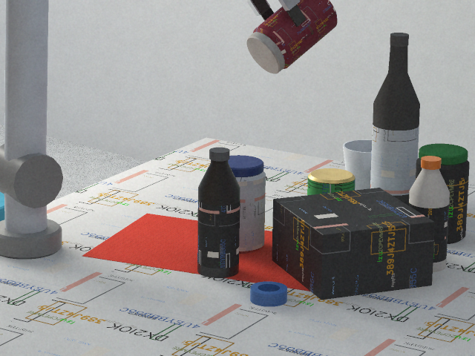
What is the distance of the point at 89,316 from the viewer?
2469 millimetres

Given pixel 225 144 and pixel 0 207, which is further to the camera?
pixel 0 207

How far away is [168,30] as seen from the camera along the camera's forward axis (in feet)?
19.384

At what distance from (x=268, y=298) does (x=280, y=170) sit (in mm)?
684

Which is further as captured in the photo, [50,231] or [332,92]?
[332,92]

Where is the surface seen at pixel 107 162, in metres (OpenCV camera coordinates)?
(-0.445, -0.055, 6.087)

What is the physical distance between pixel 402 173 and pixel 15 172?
64.9 centimetres

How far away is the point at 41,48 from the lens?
8.642 ft

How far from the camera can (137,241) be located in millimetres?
2780

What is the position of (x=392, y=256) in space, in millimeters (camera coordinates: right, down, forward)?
(225, 115, 2566)

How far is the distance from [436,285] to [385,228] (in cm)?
13.2

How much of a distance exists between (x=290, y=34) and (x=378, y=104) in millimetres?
183

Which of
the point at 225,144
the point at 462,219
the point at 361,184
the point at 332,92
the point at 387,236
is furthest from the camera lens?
the point at 332,92

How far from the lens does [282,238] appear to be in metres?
2.654

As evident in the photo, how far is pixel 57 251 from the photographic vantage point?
2.720 m

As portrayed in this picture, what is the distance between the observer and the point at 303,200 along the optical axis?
104.97 inches

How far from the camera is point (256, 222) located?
2720mm
